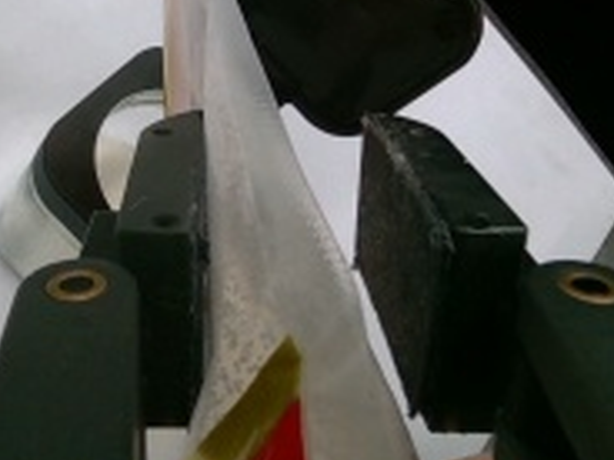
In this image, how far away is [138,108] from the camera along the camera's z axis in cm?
23.9

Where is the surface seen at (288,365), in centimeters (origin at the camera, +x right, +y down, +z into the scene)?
(-0.2, 1.5, 8.5)

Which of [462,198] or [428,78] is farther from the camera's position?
[428,78]

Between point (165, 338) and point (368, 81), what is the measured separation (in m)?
0.172

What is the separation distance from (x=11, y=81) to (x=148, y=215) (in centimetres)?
24.4

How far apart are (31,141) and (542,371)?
0.855 ft

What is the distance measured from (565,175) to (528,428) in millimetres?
426

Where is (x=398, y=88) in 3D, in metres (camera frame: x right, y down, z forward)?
(0.029, -0.046, 0.235)

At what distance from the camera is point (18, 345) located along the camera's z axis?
2.49 inches

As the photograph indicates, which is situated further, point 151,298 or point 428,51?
point 428,51

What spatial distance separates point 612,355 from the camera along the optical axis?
69 millimetres

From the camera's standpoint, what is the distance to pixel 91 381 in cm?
6.0

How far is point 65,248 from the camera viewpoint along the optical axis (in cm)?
24.0

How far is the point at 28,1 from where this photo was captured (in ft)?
1.001

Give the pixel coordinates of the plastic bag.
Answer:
(258, 265)

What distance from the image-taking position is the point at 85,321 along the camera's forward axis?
67 mm

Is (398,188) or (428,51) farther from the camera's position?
(428,51)

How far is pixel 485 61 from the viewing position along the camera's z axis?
0.473m
